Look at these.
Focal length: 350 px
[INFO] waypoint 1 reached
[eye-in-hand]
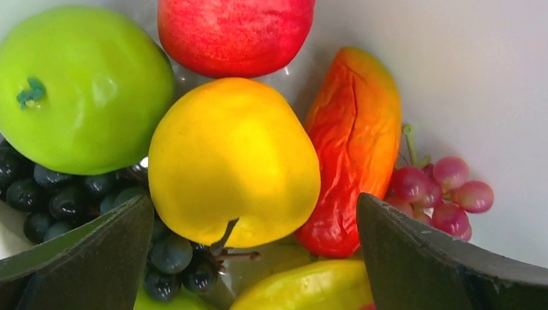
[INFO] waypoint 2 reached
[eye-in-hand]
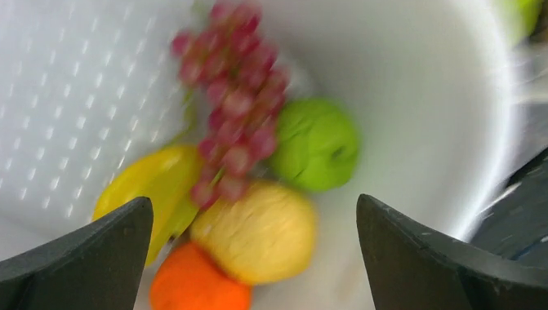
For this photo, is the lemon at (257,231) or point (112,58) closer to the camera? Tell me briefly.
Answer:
the lemon at (257,231)
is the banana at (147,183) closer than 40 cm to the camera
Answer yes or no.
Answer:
Yes
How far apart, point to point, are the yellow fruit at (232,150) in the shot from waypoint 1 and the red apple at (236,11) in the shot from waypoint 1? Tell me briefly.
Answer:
Approximately 5.6 cm.
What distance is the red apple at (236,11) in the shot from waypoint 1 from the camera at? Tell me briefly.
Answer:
Estimated at 14.1 cm.
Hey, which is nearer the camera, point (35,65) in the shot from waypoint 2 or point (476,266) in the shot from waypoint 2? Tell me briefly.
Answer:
Should be point (476,266) in the shot from waypoint 2.
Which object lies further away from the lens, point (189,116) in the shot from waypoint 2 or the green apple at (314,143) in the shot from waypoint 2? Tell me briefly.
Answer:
Point (189,116) in the shot from waypoint 2 is more distant.
